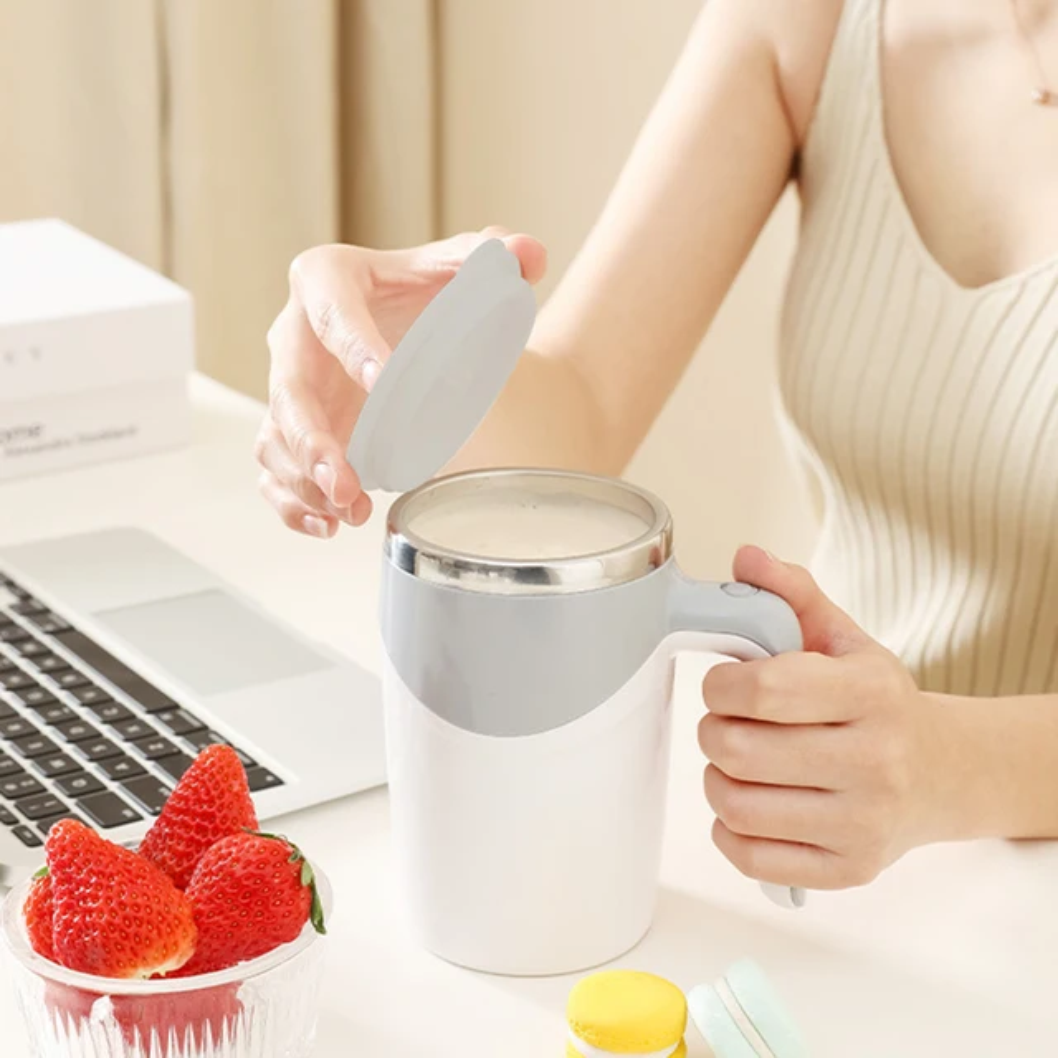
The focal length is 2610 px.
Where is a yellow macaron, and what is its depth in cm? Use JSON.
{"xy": [625, 1017], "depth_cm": 71.8}
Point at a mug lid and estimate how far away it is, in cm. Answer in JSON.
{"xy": [445, 374], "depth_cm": 76.5}
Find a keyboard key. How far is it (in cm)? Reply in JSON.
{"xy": [114, 671], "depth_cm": 95.6}
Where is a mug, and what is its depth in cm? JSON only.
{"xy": [541, 708], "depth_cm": 74.6}
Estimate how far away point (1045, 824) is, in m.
0.866
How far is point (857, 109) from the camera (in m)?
1.183
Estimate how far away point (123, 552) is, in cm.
110.3
